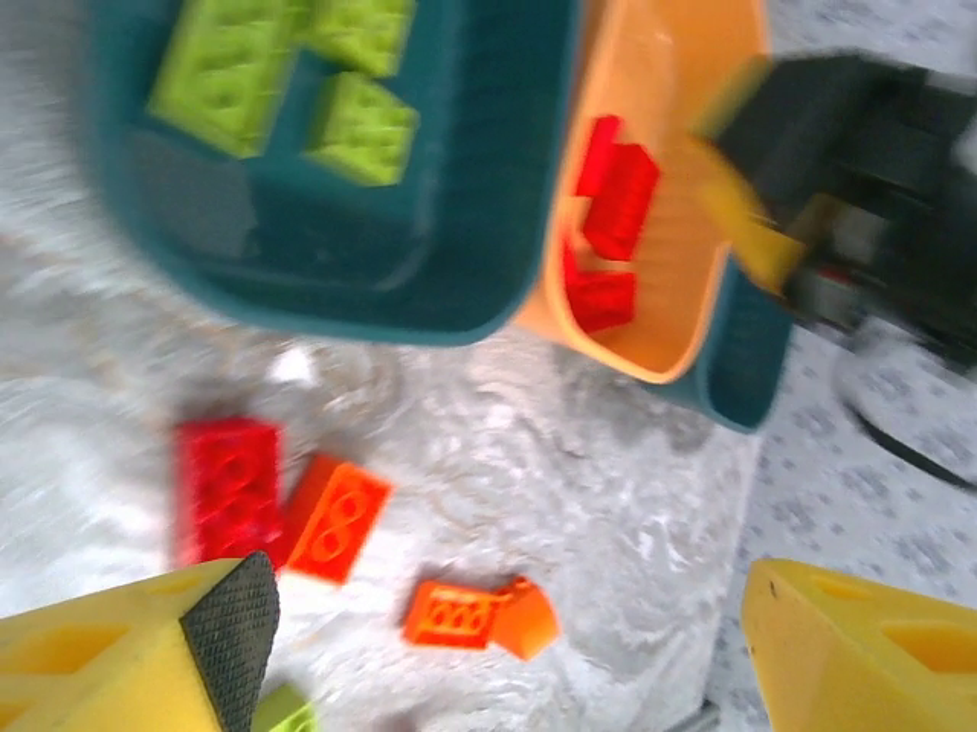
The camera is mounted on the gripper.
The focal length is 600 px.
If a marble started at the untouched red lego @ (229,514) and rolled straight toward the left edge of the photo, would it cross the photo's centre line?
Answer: no
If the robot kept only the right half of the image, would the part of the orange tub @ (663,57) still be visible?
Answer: yes
